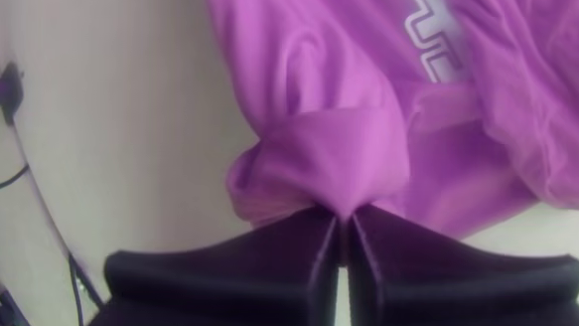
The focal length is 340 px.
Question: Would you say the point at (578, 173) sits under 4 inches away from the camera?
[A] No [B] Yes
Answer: [A] No

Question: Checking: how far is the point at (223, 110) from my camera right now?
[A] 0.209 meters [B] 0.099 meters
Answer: [A] 0.209 meters

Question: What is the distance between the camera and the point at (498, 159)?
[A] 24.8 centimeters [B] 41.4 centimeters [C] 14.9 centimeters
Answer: [C] 14.9 centimeters

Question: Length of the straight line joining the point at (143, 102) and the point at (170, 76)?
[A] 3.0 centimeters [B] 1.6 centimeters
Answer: [A] 3.0 centimeters

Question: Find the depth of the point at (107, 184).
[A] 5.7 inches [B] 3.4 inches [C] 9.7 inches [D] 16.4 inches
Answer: [C] 9.7 inches

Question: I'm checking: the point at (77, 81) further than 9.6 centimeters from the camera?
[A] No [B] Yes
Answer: [B] Yes

